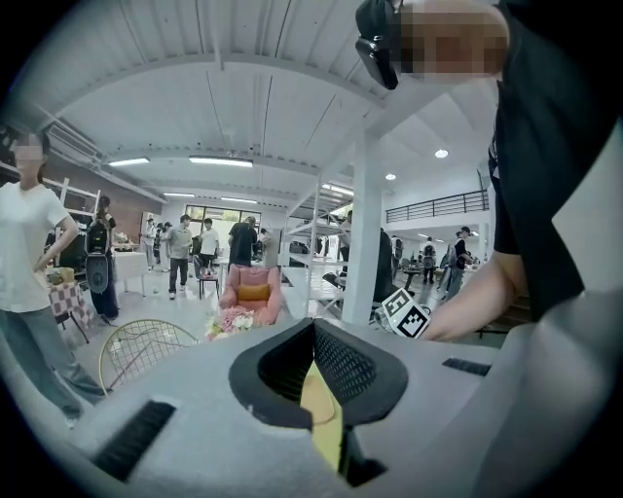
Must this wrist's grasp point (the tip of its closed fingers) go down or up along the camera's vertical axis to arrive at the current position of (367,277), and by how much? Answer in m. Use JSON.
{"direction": "down", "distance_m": 0.287}

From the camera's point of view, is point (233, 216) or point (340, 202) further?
point (233, 216)

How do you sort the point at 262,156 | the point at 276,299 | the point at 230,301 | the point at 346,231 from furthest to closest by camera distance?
the point at 262,156, the point at 346,231, the point at 276,299, the point at 230,301

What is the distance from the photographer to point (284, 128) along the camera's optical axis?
1.874 meters

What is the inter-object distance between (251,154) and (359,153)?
7.181 feet

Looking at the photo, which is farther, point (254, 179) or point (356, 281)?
point (254, 179)

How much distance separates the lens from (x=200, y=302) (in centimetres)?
229.0

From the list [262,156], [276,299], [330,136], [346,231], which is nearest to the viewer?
[276,299]

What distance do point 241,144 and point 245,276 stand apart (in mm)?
2362

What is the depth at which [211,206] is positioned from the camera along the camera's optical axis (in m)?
4.654

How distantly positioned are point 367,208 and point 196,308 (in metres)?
3.017

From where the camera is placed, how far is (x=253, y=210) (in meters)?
5.109

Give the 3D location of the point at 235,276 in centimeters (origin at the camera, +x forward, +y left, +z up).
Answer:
(168.8, 95.2, -37.7)

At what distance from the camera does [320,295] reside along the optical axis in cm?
176.0

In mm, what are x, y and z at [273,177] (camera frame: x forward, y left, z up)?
(3701, 1044, 1885)

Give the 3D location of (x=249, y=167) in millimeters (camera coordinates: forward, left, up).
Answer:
(3187, 1514, 1939)

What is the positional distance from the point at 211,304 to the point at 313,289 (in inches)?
77.35

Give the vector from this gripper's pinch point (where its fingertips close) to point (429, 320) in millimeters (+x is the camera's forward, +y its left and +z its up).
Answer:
(109, -220, -90)

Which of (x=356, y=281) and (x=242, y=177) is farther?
(x=242, y=177)

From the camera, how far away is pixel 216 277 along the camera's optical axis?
2.566 m

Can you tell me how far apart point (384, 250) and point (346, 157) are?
1.574 meters

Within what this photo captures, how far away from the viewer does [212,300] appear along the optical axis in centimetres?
249.8

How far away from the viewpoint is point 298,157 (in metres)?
2.658

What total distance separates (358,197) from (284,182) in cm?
302.1

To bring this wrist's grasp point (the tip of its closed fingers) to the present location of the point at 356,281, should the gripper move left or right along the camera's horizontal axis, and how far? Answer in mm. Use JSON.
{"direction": "right", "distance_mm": 473}

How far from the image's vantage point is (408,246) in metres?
6.725

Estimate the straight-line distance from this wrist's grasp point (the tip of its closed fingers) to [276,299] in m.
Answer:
1.586
